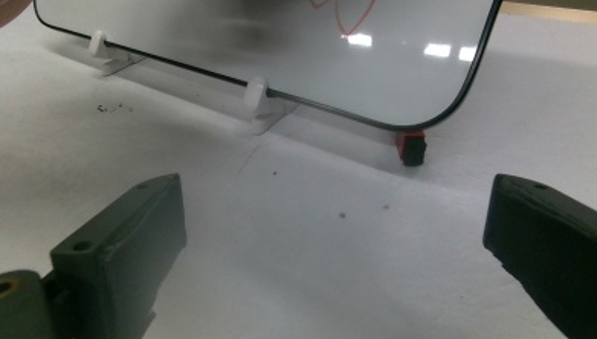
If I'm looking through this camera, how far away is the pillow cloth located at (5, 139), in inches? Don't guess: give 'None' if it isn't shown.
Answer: None
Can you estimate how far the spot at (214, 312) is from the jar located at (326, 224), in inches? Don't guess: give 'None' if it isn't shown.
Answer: None
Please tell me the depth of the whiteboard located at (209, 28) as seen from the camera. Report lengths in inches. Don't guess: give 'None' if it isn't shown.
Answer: 8.5 inches
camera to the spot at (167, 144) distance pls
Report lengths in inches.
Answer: 8.3 inches
